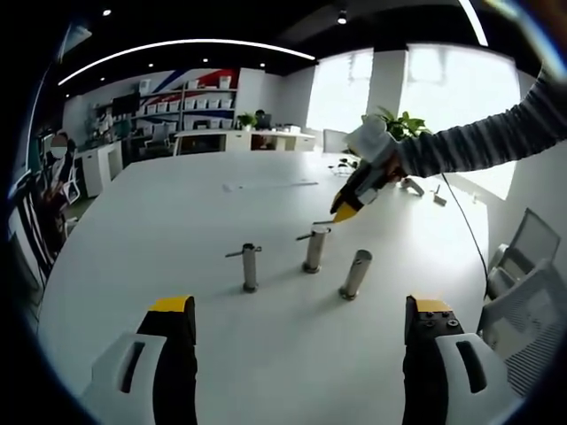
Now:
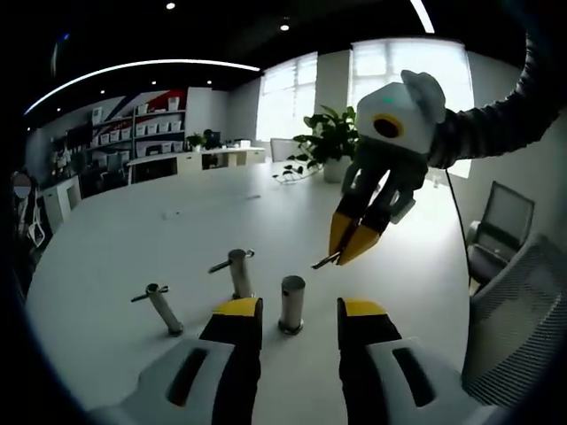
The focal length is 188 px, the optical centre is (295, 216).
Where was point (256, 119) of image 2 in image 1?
[308, 107]
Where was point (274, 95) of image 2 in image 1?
[327, 85]
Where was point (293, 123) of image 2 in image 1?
[344, 115]
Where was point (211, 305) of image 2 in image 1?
[282, 269]
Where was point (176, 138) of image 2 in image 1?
[225, 116]
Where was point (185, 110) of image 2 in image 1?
[236, 89]
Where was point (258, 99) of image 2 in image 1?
[311, 87]
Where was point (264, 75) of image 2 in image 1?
[318, 64]
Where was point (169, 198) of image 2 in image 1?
[229, 173]
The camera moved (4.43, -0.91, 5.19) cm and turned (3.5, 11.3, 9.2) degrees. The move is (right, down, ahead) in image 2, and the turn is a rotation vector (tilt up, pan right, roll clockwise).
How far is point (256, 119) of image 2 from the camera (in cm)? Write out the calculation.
Match in image 1: (308, 107)
Lens distortion: too large to triangulate
Depth by eye ~ 403.9 cm
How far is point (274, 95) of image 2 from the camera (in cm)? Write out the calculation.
Match in image 1: (327, 85)
Lens distortion: too large to triangulate
Depth by eye ~ 349.2 cm
